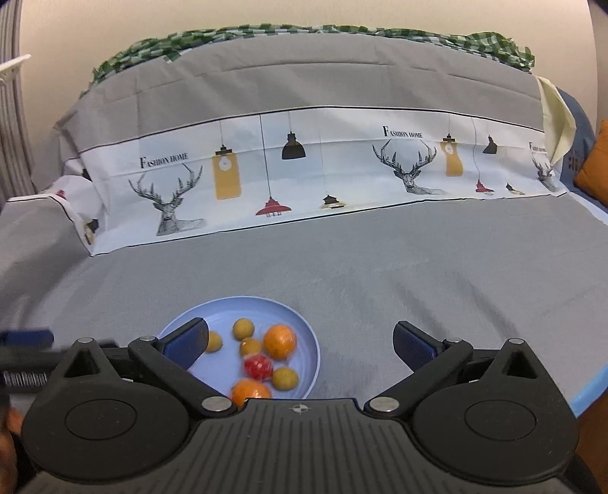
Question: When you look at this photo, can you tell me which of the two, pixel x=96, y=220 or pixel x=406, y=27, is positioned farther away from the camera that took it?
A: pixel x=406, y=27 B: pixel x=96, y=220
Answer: A: pixel x=406, y=27

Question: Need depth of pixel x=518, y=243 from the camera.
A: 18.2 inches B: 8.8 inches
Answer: A: 18.2 inches

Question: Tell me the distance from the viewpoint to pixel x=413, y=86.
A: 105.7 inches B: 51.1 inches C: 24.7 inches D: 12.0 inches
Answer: C: 24.7 inches

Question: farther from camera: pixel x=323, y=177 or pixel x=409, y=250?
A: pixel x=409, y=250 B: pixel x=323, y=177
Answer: B: pixel x=323, y=177

